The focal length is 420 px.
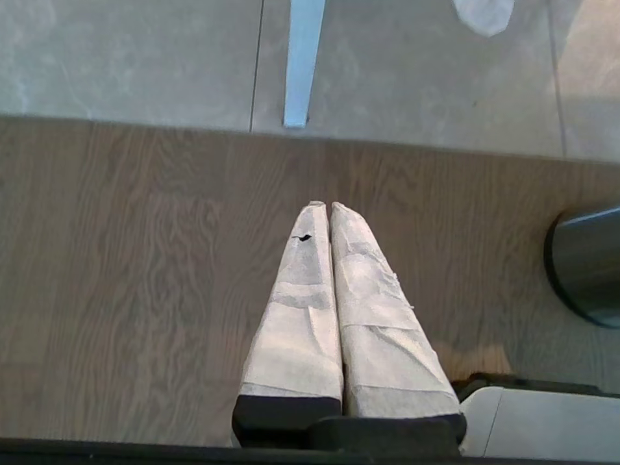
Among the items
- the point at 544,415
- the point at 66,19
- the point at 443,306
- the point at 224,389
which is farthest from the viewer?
the point at 66,19

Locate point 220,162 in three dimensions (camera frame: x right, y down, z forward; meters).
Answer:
(-0.167, -0.130, 0.775)

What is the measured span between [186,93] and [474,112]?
565 mm

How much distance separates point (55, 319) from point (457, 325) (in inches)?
26.84

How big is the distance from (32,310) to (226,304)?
0.32 meters

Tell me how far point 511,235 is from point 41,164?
2.851 feet

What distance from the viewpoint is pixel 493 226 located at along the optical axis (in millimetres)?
793

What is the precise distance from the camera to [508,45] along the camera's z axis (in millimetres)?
900

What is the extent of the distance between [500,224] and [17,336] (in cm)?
86.2

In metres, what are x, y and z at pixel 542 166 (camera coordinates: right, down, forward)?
(0.444, -0.126, 0.833)

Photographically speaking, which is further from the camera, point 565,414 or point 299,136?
point 299,136

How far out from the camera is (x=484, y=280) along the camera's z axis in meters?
0.77

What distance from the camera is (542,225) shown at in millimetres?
803

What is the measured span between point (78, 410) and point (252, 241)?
390mm

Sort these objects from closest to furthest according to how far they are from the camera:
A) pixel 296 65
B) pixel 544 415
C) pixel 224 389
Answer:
pixel 544 415
pixel 296 65
pixel 224 389

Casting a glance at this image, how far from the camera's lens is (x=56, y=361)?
659 millimetres

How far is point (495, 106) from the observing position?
0.86m

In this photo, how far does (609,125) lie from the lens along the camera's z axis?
87.0cm

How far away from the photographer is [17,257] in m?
0.69

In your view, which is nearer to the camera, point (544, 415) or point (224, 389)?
point (544, 415)

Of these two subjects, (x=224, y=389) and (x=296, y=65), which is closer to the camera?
(x=296, y=65)

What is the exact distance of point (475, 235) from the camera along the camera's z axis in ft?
2.58

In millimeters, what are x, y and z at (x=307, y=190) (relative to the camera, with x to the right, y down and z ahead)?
(-7, -76, 776)
